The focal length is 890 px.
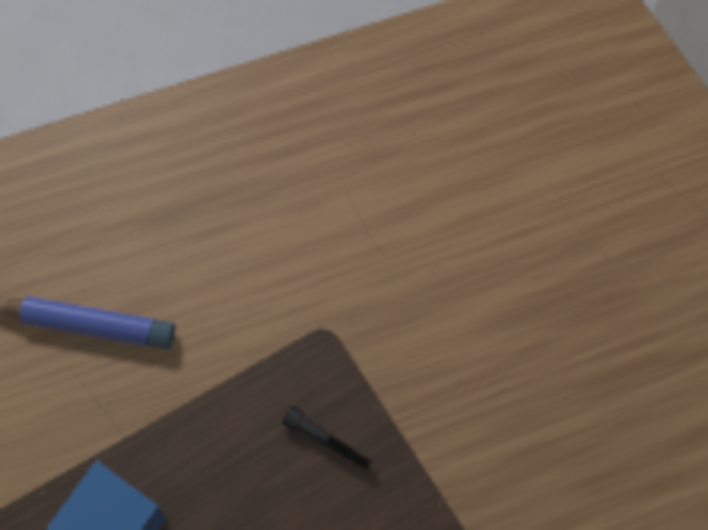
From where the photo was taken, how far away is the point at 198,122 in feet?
1.970

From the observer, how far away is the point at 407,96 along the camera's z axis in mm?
619

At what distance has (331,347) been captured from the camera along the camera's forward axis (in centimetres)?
54.4

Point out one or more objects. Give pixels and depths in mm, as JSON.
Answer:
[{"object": "bolt", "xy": [322, 436], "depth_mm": 512}, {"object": "block", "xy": [109, 522], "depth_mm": 456}, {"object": "marker", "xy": [87, 322], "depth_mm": 522}]

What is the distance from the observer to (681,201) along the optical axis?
1.966 ft
